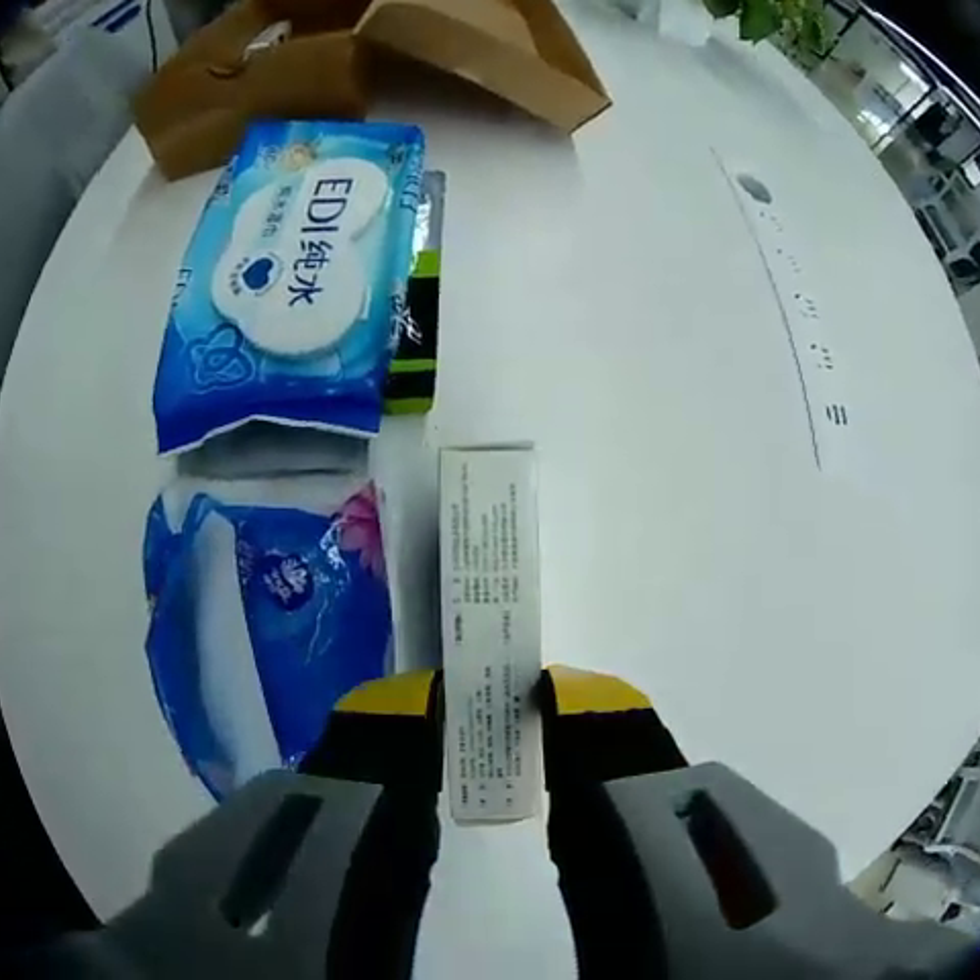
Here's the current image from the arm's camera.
Measure the width of the box @ 486,480 from the image. Around 2.7 cm.
Please tell me whether the blue soft wipes packet @ 288,297 or the box @ 486,480 is farther from the camera. The blue soft wipes packet.
